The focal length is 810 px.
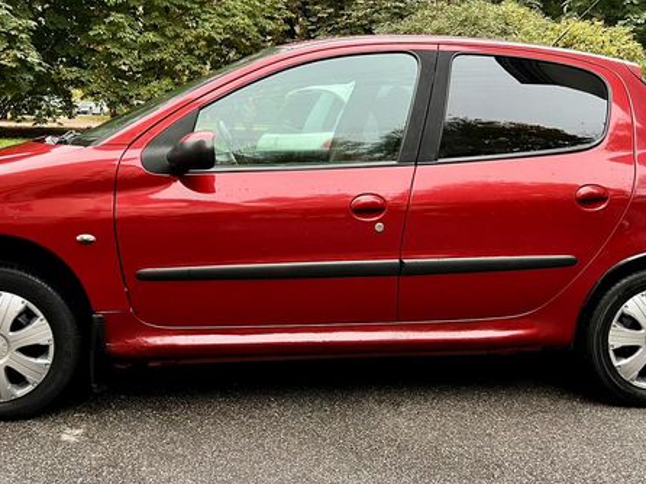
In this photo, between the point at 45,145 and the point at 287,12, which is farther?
the point at 287,12

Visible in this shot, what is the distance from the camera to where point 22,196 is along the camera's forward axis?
135 inches

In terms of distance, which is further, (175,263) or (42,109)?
(42,109)

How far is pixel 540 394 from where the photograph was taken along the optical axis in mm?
4090

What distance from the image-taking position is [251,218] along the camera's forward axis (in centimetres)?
352

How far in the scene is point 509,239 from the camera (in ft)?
12.2

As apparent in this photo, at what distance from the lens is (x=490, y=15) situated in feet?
57.6

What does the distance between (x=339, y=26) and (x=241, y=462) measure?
24.9 metres

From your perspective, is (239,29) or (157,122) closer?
(157,122)

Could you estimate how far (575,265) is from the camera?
12.4 feet

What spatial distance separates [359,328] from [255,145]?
0.95m

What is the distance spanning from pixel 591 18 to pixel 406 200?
21.9 m

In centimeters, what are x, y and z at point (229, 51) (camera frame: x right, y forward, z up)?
(-315, 2742, 640)

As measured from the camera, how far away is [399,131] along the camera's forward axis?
3.74 metres

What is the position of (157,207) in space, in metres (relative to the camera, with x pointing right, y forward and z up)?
(-0.71, 3.48, 0.15)

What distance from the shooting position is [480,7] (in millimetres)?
17876

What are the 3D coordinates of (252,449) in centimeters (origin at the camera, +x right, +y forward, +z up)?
(-29, 330, -85)

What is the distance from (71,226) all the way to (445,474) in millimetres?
1842

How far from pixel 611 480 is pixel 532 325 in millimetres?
917

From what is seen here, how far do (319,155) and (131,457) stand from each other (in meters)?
1.53

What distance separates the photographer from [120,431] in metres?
3.46
